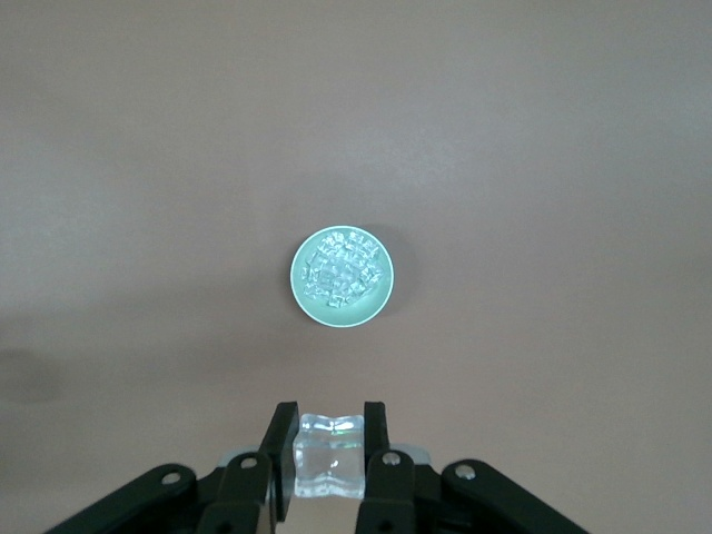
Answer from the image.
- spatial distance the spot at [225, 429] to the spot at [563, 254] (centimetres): 56.2
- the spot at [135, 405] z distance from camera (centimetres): 63.1
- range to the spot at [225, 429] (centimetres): 64.1
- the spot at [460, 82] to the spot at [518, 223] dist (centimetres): 21.1
